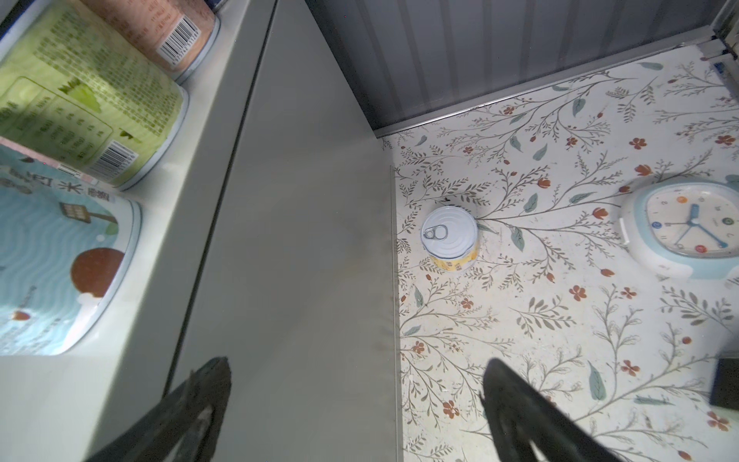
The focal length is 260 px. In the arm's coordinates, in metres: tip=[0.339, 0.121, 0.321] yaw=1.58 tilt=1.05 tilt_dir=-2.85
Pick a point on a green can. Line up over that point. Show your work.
Green can: at (93, 108)
Where the gripper would land: (456, 378)
Gap right in the image ≈ -0.101 m
Gap up in the image ≈ 0.106 m
Image right, in the arm's axes = (cos(yaw), sin(yaw)) = (cos(1.58), sin(1.58)) = (-0.009, 1.000)
Image up, in the arm's axes = (-sin(yaw), cos(yaw)) = (-1.000, -0.009)
Move = gap right · image right + gap up · image up = -0.101 · (-0.009, 1.000) + 0.106 · (-1.000, -0.009) = (-0.105, -0.102) m
New position = tip + move = (0.339, 0.121) + (-0.105, -0.102) = (0.234, 0.019) m
Distance to move = √((-0.105)² + (-0.102)²) = 0.146 m
Lined up to begin with (within 0.02 m)? 0.146 ≥ 0.02, so no
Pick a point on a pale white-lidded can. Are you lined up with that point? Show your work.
Pale white-lidded can: at (450, 241)
Where the gripper would land: (456, 378)
Gap right in the image ≈ 0.029 m, ignoring height (the point only appears left of the landing spot because of the viewpoint)
Gap up in the image ≈ 0.152 m
Image right, in the arm's axes = (cos(yaw), sin(yaw)) = (cos(1.58), sin(1.58)) = (-0.009, 1.000)
Image up, in the arm's axes = (-sin(yaw), cos(yaw)) = (-1.000, -0.009)
Move = gap right · image right + gap up · image up = 0.029 · (-0.009, 1.000) + 0.152 · (-1.000, -0.009) = (-0.152, 0.028) m
New position = tip + move = (0.339, 0.121) + (-0.152, 0.028) = (0.187, 0.149) m
Distance to move = √((-0.152)² + 0.028²) = 0.155 m
Lined up (within 0.02 m)? 0.155 ≥ 0.02, so no
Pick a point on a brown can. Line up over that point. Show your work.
Brown can: at (170, 29)
Where the gripper would land: (456, 378)
Gap right in the image ≈ -0.091 m
Gap up in the image ≈ 0.177 m
Image right, in the arm's axes = (cos(yaw), sin(yaw)) = (cos(1.58), sin(1.58)) = (-0.009, 1.000)
Image up, in the arm's axes = (-sin(yaw), cos(yaw)) = (-1.000, -0.009)
Move = gap right · image right + gap up · image up = -0.091 · (-0.009, 1.000) + 0.177 · (-1.000, -0.009) = (-0.176, -0.093) m
New position = tip + move = (0.339, 0.121) + (-0.176, -0.093) = (0.163, 0.028) m
Distance to move = √((-0.176)² + (-0.093)²) = 0.199 m
Lined up to begin with (within 0.02 m)? 0.199 ≥ 0.02, so no
